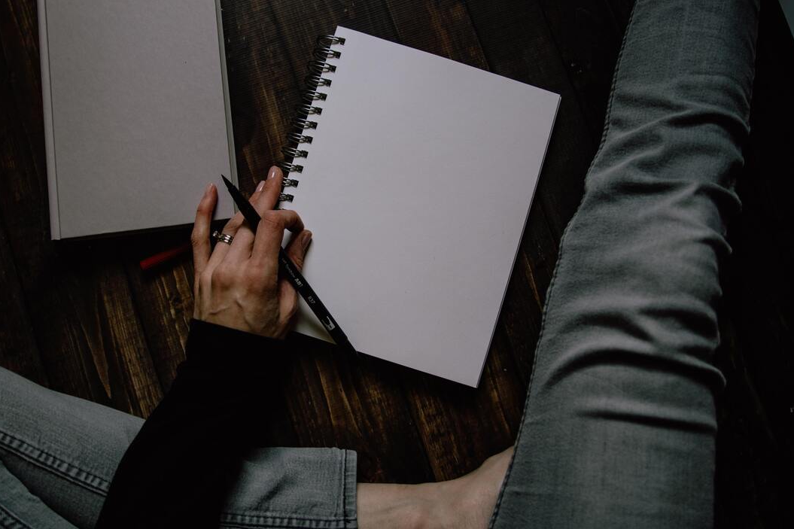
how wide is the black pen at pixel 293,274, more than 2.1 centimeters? No.
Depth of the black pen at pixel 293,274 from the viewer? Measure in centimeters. About 49.6 centimeters.
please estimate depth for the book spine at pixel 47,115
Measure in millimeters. About 517 millimeters.
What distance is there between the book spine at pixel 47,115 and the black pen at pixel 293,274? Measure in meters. About 0.239 meters.
